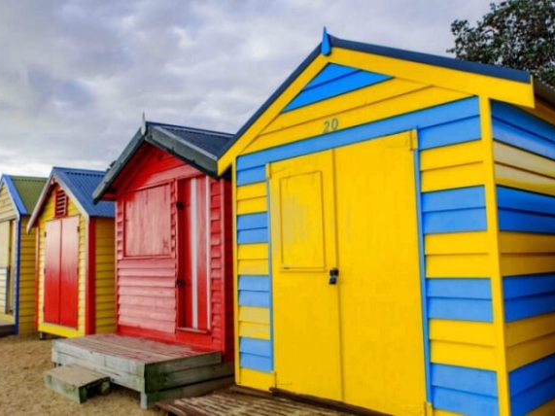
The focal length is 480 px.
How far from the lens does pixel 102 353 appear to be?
5.64m

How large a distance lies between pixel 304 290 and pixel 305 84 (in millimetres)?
1854

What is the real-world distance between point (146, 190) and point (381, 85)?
4.25 m

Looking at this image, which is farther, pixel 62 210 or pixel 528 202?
pixel 62 210

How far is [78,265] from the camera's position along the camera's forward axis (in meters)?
8.91

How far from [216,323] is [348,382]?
2.15m

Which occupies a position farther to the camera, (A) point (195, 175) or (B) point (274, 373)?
(A) point (195, 175)

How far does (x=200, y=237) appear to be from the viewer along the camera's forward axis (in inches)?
234

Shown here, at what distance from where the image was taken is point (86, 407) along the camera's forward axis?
5.14m

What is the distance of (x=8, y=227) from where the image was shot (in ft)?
38.4

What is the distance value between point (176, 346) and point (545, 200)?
14.2 feet

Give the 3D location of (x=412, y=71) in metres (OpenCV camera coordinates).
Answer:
(0.99, -1.00, 3.51)

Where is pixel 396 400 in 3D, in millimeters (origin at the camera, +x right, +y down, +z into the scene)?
(855, 1391, 3443)

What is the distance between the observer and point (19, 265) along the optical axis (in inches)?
432

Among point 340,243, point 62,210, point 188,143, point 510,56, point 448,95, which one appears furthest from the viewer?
point 510,56

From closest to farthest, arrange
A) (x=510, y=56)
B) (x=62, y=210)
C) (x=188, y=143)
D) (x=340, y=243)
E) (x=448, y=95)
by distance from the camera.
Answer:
1. (x=448, y=95)
2. (x=340, y=243)
3. (x=188, y=143)
4. (x=62, y=210)
5. (x=510, y=56)

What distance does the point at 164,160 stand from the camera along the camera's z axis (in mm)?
6561

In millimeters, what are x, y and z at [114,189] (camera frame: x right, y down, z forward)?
(-2559, -297, 7397)

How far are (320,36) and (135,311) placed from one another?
15.7 ft

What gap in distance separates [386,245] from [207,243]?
9.16 feet

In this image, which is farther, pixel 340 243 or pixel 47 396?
pixel 47 396

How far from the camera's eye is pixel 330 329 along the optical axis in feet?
12.9

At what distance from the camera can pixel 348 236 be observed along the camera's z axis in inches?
152
